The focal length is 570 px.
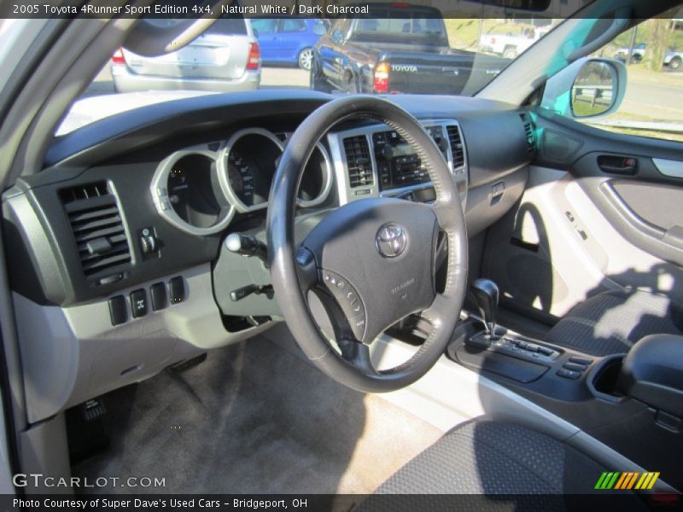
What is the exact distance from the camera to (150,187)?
1458 mm

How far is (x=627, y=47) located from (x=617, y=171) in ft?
1.82

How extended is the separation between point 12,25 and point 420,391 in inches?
59.4

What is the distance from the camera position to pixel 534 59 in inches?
106

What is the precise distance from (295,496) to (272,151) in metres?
1.19

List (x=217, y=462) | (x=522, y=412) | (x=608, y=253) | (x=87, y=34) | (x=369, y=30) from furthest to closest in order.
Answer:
(x=369, y=30), (x=608, y=253), (x=217, y=462), (x=522, y=412), (x=87, y=34)

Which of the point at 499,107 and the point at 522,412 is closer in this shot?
the point at 522,412

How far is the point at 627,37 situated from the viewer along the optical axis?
2455mm

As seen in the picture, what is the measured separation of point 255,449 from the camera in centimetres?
217

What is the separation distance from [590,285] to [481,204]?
652 mm

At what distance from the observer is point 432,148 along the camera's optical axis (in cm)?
146

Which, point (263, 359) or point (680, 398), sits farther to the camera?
point (263, 359)

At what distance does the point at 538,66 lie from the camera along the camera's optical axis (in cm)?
272

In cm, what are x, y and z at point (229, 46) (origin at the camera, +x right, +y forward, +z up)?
(-70, 353, 131)

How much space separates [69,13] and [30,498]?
1.28 metres

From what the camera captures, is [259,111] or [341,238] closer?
[341,238]

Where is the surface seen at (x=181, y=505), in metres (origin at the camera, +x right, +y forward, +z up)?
(-0.55, 1.96, -0.86)

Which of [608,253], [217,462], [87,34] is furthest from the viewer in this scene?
[608,253]

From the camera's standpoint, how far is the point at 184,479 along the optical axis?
2.04 meters

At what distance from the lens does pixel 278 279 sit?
43.9 inches

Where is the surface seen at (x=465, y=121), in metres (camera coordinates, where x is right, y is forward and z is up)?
(0.55, 2.49, 0.59)

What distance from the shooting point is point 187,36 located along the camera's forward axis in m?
1.20

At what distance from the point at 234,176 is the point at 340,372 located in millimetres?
748
